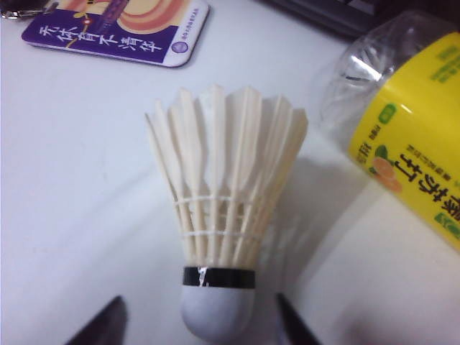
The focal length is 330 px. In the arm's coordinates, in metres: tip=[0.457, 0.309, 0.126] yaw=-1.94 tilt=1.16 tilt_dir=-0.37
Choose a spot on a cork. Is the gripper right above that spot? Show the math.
Cork: at (214, 311)
Spot straight below the gripper: (207, 310)
Gap right in the picture: about 0.002 m
Gap up in the picture: about 0.000 m
Picture right, in the arm's axes = (cos(yaw), sin(yaw)) = (cos(-1.94), sin(-1.94)) = (-0.361, -0.933)
Picture up, in the arm's axes = (-sin(yaw), cos(yaw)) = (0.933, -0.361)
Move = gap right * picture right + gap up * picture up = 0.002 * (-0.361, -0.933) + 0.000 * (0.933, -0.361) = (-0.001, -0.002) m
New position = tip + move = (0.457, 0.309) + (-0.001, -0.002) = (0.456, 0.307) m
Length of the move = sqrt((-0.001)^2 + (-0.002)^2) = 0.002 m
Lined up (within 0.02 m)? 0.002 < 0.02, so yes
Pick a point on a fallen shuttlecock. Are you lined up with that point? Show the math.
Fallen shuttlecock: at (219, 238)
Spot straight below the gripper: (207, 310)
Gap right in the picture: about 0.003 m
Gap up in the picture: about 0.022 m
Picture right, in the arm's axes = (cos(yaw), sin(yaw)) = (cos(-1.94), sin(-1.94)) = (-0.361, -0.933)
Picture up, in the arm's axes = (-sin(yaw), cos(yaw)) = (0.933, -0.361)
Move = gap right * picture right + gap up * picture up = 0.003 * (-0.361, -0.933) + 0.022 * (0.933, -0.361) = (0.019, -0.011) m
New position = tip + move = (0.457, 0.309) + (0.019, -0.011) = (0.476, 0.298) m
Length of the move = sqrt(0.019^2 + (-0.011)^2) = 0.022 m
Lined up (within 0.02 m)? 0.022 >= 0.02, so no
